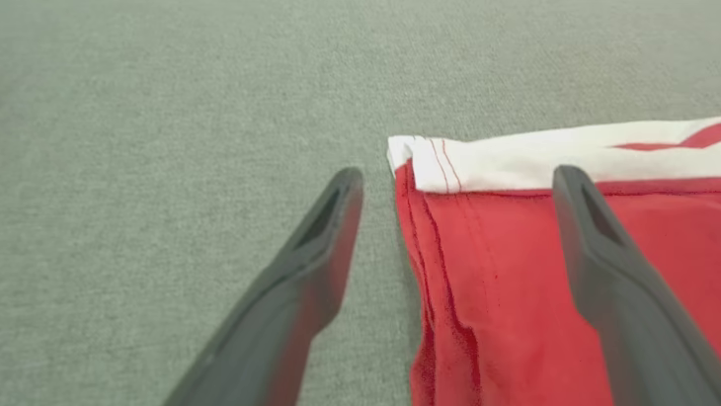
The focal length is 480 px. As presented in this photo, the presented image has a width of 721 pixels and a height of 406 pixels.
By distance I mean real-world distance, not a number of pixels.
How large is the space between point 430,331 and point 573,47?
232 millimetres

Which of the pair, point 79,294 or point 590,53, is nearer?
point 79,294

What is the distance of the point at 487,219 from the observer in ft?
0.61

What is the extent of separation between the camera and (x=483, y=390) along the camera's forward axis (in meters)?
0.14

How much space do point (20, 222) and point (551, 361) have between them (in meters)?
0.21

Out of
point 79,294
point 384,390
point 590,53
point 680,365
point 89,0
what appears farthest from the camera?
point 89,0

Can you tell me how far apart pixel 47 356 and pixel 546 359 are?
0.17m

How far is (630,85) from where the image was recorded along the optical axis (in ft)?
0.87

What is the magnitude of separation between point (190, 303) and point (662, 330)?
0.17 m

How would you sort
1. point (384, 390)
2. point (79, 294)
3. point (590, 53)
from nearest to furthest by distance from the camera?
point (384, 390) → point (79, 294) → point (590, 53)

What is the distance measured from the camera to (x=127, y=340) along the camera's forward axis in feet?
0.61

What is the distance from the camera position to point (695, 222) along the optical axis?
175 mm

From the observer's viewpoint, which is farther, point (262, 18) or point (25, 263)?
point (262, 18)

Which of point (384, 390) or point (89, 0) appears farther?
point (89, 0)

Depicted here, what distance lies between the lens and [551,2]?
1.127 feet

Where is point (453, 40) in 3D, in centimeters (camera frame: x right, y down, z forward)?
(6.0, -10.6, 30.0)

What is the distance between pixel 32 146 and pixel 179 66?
8.0cm

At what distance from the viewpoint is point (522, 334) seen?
155mm

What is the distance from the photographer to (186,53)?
292 mm

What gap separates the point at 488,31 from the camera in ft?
1.02

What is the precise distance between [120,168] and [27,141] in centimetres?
5.3

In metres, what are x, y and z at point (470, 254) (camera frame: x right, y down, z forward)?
(0.041, 0.019, 0.175)

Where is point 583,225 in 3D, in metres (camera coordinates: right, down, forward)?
(0.041, 0.004, 0.084)
